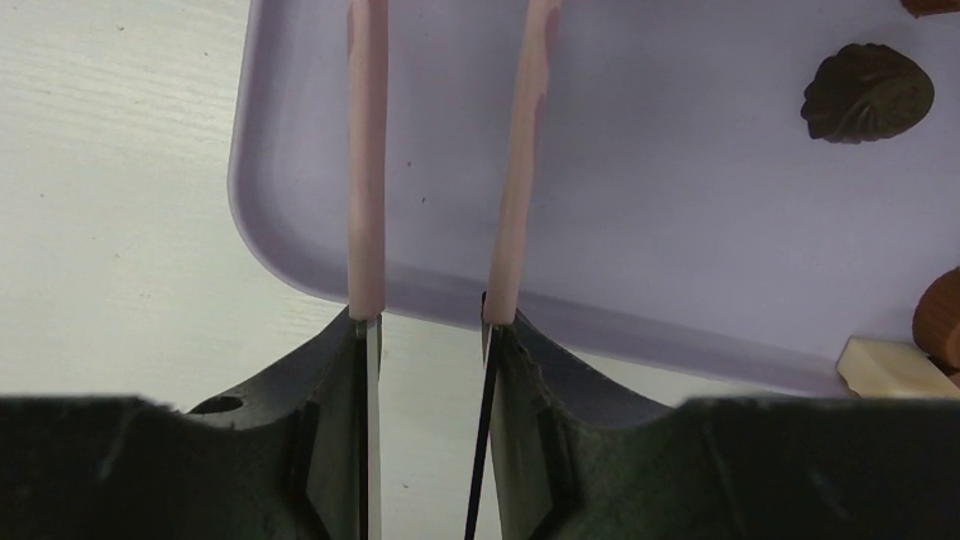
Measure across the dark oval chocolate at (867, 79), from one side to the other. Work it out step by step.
Actual span ~ 2.7 cm
Edges: (867, 43), (867, 141)
Apparent span = 141 - 43 = 98 px
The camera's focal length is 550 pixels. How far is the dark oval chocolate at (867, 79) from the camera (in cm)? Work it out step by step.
Depth = focal length * actual span / apparent span = 550 * 2.7 / 98 = 15.2 cm
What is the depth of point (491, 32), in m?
0.15
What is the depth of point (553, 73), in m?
0.15
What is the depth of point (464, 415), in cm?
21.2
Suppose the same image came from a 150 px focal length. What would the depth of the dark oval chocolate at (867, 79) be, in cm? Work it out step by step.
Depth = focal length * actual span / apparent span = 150 * 2.7 / 98 = 4.1 cm
